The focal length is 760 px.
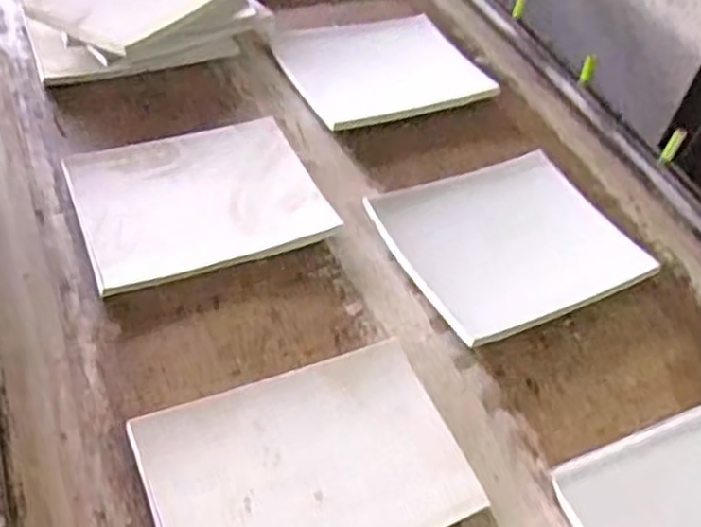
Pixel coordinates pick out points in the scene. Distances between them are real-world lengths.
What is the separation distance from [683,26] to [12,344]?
1.127 metres

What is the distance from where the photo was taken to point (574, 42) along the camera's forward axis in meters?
1.491

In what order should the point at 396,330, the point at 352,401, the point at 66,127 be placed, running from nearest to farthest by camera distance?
the point at 352,401 → the point at 396,330 → the point at 66,127

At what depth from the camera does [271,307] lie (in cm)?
79.9

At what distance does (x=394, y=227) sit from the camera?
34.60 inches

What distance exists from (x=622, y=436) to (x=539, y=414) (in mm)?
78

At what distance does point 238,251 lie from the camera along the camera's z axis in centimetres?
82.7

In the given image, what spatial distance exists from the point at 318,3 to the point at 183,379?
69.5 centimetres

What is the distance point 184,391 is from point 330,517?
0.193m

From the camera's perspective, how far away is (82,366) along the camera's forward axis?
732mm

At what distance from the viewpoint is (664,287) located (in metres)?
0.859

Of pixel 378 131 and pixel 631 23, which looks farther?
pixel 631 23

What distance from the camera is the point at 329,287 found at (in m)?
0.824

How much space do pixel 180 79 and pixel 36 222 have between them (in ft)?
0.945

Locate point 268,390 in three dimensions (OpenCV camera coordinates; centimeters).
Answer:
(-7.8, 12.0, 71.4)

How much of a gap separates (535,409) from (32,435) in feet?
1.566

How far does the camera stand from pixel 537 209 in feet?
2.931

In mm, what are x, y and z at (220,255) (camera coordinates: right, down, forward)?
(-141, -8, 823)

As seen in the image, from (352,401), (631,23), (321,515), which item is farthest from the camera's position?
(631,23)

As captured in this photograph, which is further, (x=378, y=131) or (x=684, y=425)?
(x=378, y=131)

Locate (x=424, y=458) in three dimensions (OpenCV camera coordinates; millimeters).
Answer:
(66, 173, 671)

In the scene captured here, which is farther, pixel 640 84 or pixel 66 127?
pixel 640 84

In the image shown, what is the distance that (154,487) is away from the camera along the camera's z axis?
63.8 cm
